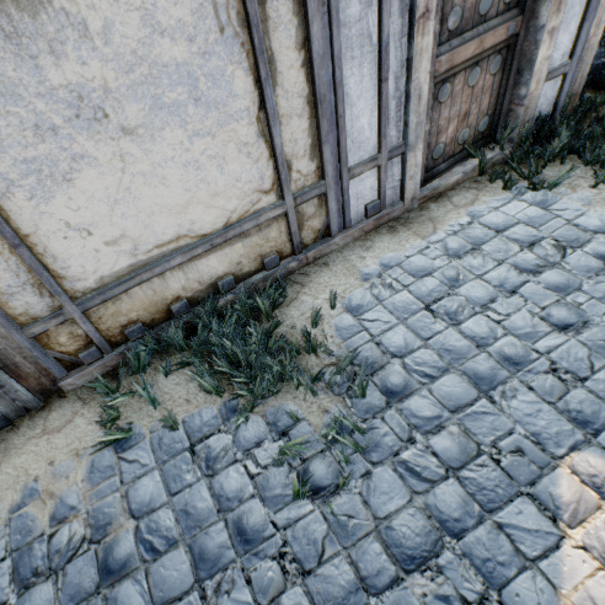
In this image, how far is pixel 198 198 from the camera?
2.70 metres

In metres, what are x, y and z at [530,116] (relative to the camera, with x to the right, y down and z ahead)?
(2.16, -1.78, 4.03)

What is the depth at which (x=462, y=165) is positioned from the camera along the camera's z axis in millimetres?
4057

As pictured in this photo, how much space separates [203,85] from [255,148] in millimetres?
529

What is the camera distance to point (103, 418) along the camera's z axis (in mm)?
2679

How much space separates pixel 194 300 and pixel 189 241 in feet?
1.84

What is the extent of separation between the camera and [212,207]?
2793 millimetres

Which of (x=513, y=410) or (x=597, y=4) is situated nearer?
(x=513, y=410)

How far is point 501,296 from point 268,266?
70.9 inches

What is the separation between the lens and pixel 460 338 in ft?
9.42

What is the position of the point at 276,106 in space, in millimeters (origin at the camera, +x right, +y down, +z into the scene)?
(-186, -1292, 2626)

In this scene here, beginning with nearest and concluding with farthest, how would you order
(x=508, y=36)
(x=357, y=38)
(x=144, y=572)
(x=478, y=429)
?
(x=144, y=572), (x=478, y=429), (x=357, y=38), (x=508, y=36)

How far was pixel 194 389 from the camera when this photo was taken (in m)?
2.86

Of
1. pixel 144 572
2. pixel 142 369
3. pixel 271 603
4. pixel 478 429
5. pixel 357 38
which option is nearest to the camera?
pixel 271 603

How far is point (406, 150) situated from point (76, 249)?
2.68 m

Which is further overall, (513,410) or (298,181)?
(298,181)

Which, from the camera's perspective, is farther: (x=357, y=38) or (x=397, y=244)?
(x=397, y=244)

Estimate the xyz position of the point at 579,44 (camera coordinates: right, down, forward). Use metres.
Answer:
(2.46, -2.31, 3.84)

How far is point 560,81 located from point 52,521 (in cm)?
561

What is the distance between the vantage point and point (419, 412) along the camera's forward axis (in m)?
2.54

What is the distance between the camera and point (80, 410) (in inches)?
113

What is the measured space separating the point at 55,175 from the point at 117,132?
43 cm

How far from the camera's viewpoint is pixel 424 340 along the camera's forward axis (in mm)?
2900
